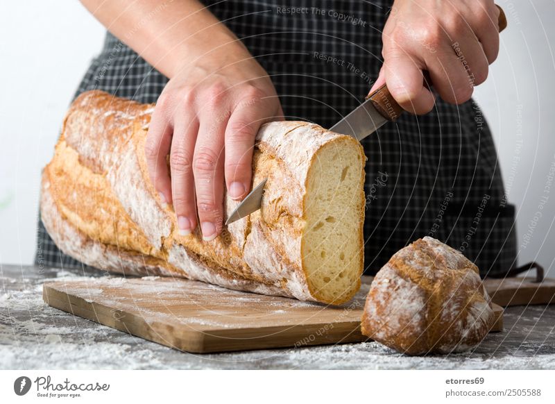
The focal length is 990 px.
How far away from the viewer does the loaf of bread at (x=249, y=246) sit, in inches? roughly 33.5 in
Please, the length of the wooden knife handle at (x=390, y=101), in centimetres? roughly 13.4 cm
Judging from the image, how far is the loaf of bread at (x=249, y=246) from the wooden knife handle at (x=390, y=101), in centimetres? roughly 17.2 cm
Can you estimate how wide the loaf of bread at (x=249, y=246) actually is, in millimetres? roughly 150 mm
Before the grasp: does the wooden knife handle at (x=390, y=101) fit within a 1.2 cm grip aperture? no
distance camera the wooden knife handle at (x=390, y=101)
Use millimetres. roughly 848 mm
